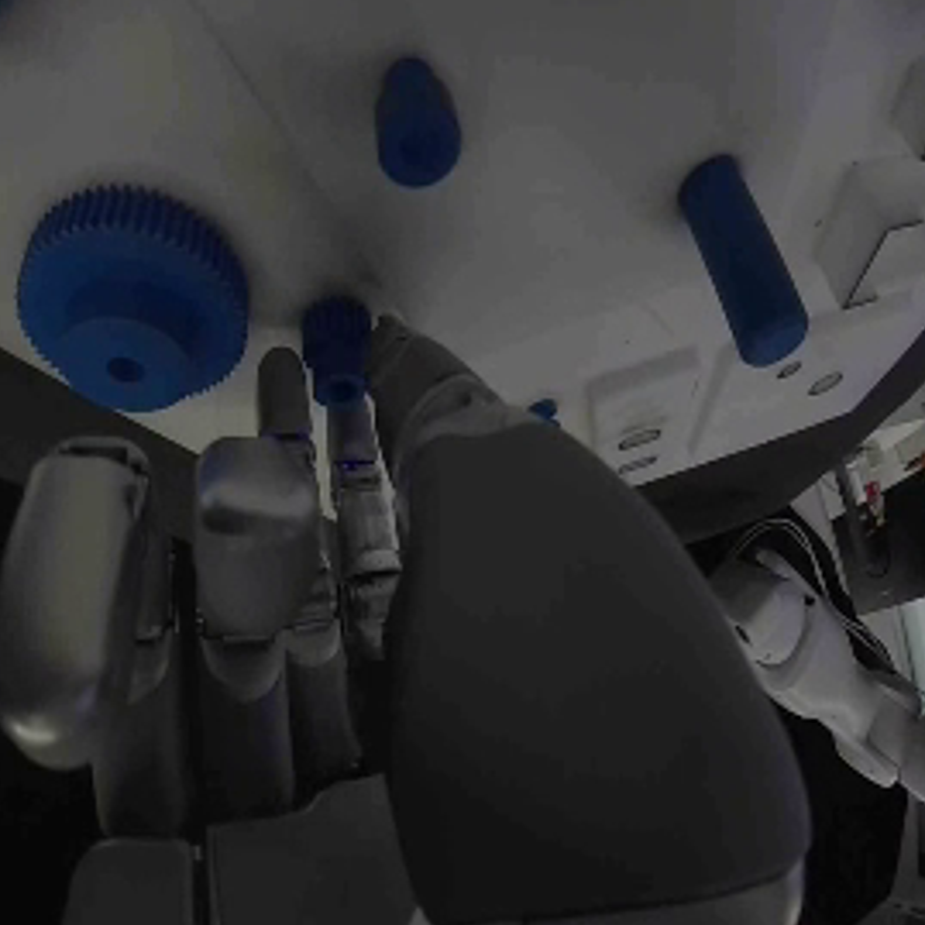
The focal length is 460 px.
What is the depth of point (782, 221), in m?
0.116
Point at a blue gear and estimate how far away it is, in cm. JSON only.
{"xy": [125, 290], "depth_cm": 8.5}
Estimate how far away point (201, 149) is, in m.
0.077
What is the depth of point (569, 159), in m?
0.082
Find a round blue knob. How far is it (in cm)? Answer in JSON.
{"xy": [417, 132], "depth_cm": 5.9}
